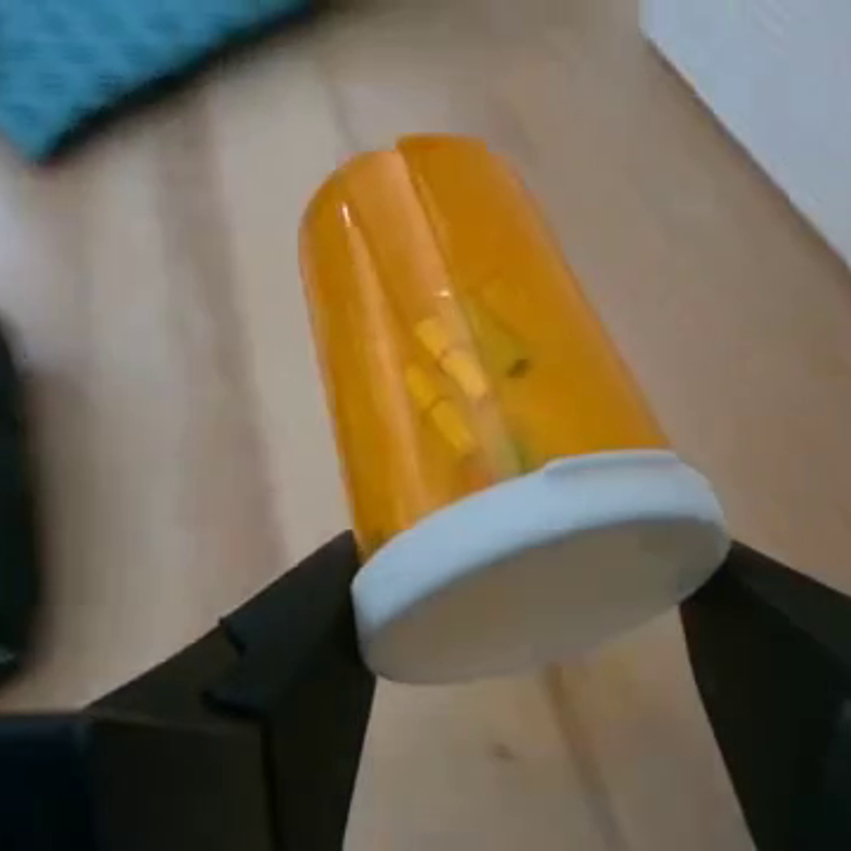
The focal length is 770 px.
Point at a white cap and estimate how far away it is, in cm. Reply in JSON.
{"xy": [547, 563], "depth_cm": 7.4}
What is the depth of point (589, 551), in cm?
7.4
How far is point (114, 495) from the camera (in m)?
0.19
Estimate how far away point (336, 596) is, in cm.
8.1
